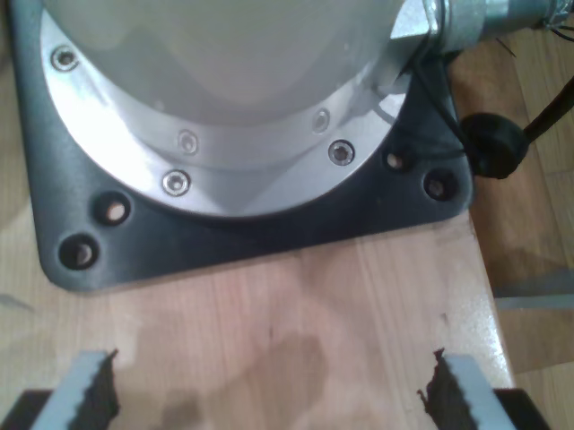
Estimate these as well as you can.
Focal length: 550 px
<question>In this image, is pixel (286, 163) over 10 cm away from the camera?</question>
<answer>yes</answer>
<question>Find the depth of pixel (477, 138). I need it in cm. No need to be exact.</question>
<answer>20 cm</answer>
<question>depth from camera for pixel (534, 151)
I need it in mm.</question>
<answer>1002 mm</answer>
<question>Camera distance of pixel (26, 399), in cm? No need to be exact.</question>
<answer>11 cm</answer>
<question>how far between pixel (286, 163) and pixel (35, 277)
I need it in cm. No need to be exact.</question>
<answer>10 cm</answer>
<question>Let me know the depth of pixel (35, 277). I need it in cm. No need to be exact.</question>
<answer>18 cm</answer>
